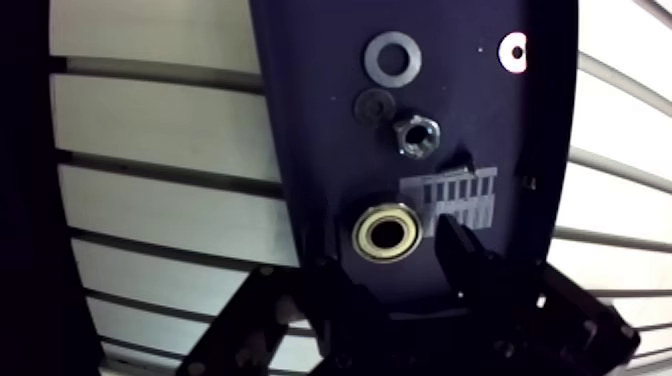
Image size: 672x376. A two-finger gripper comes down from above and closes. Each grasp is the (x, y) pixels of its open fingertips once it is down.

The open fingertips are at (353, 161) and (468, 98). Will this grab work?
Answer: Yes

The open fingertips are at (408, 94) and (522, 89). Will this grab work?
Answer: No

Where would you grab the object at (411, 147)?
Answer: [[374, 159], [449, 102]]

